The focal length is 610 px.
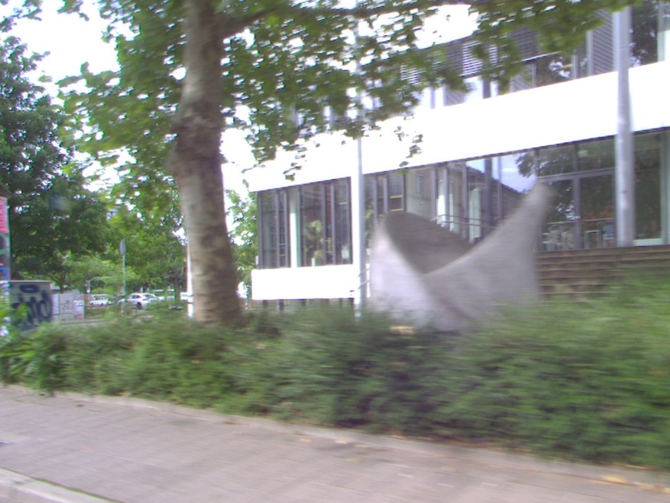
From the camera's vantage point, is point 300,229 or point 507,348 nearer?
point 507,348

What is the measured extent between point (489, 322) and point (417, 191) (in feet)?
54.9

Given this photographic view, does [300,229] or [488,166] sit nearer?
[488,166]

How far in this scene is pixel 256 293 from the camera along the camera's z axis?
25840 mm

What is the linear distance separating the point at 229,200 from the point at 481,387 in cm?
452

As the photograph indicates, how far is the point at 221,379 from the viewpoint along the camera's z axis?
686cm

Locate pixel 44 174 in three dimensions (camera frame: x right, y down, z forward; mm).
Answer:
(-15940, -4047, 37722)

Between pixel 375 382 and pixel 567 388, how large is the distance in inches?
69.0

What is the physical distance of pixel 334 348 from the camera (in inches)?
220

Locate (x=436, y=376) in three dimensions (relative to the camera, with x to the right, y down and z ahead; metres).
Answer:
(0.85, 1.01, 4.97)

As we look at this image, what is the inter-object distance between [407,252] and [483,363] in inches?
93.1

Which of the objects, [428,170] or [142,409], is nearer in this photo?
[142,409]

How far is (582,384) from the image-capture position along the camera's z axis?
13.4 feet

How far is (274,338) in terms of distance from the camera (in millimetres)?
8037

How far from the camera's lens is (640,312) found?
4.46m

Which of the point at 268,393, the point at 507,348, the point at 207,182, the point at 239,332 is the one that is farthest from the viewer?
the point at 207,182

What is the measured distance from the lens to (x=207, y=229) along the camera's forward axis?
786cm

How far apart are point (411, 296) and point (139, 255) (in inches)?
1567

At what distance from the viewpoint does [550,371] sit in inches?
164

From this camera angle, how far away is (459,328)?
562 centimetres

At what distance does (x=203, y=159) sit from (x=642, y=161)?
1963 centimetres

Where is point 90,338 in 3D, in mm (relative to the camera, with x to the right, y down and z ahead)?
(-3441, 1230, 9395)

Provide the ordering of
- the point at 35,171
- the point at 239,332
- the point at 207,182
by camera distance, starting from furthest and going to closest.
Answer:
the point at 35,171 > the point at 207,182 > the point at 239,332
